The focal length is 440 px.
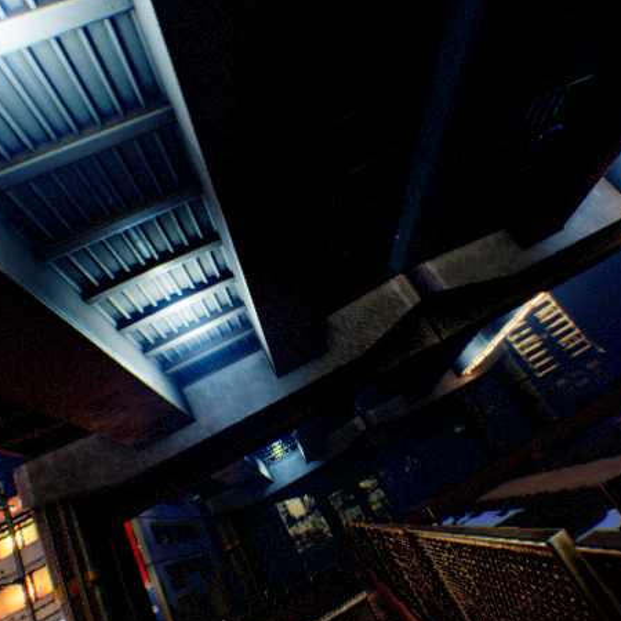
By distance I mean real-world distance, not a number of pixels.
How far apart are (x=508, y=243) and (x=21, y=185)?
56.0 feet

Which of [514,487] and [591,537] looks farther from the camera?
[514,487]

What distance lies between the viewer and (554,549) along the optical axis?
116 cm

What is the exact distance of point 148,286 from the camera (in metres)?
11.0

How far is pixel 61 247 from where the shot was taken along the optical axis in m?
8.22

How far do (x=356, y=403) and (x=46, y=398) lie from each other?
1560 inches

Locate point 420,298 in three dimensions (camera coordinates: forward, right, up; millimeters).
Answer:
(17462, 4305, 425)

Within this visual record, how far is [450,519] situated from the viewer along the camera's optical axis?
62.0ft

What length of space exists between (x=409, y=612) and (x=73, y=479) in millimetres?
12848

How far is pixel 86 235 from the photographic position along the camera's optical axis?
827cm

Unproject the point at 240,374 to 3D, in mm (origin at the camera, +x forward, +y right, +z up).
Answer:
(16237, -2598, -2405)

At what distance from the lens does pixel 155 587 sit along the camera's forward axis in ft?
84.4

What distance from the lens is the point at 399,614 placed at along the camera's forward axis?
8995 mm

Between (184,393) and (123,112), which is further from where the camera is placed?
(184,393)

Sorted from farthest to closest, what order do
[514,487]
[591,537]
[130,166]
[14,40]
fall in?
[514,487]
[130,166]
[14,40]
[591,537]

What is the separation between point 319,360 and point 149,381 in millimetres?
6514

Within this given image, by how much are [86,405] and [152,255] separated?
13.6 feet

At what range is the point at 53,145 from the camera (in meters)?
6.95

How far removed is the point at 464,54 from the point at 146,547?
2979cm

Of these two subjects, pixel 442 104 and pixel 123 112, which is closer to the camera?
pixel 123 112

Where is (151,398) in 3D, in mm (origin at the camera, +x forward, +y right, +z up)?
(12398, -4528, -2505)

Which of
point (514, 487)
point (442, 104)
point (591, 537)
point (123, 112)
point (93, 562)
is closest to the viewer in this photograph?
point (591, 537)

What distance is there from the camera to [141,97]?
6995 mm
